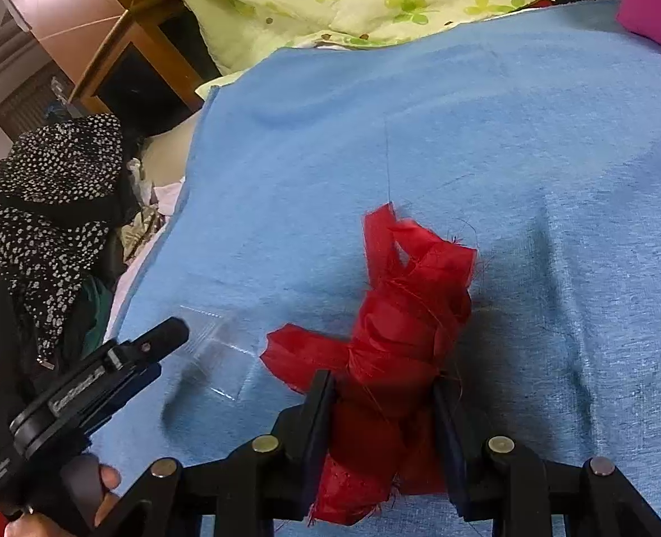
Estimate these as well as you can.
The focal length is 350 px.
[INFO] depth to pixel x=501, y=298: 6 in
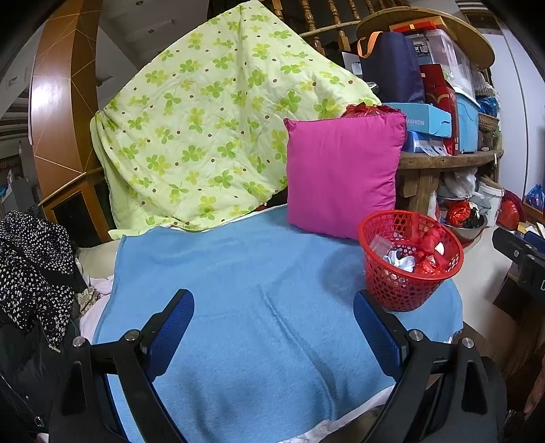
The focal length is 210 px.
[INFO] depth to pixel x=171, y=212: 37 in
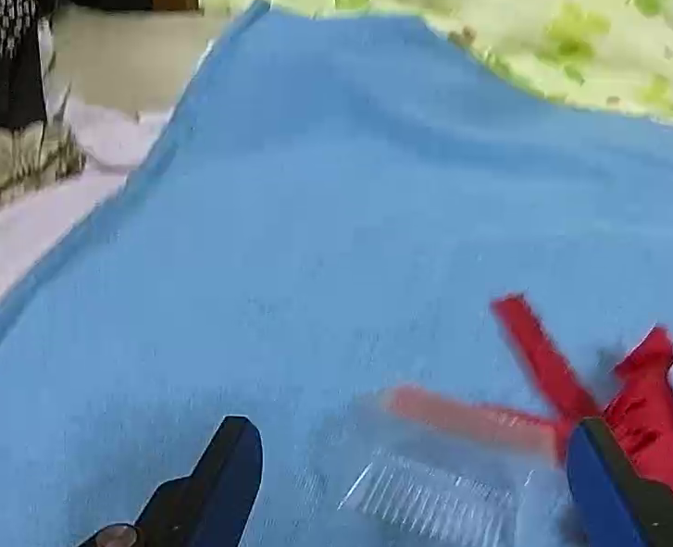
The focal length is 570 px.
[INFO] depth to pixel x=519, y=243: 15 in
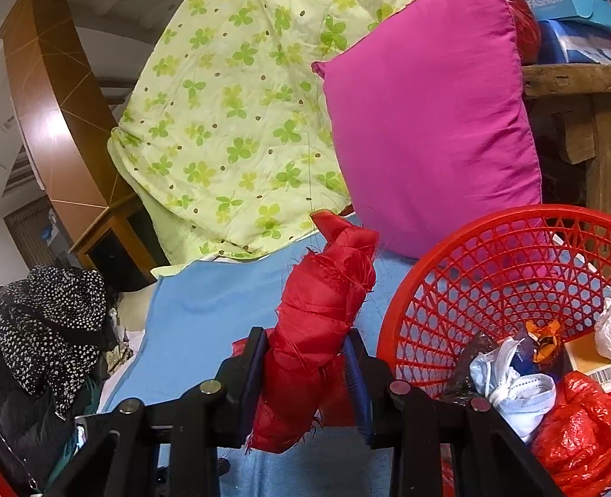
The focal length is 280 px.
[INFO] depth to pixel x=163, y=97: 37 in
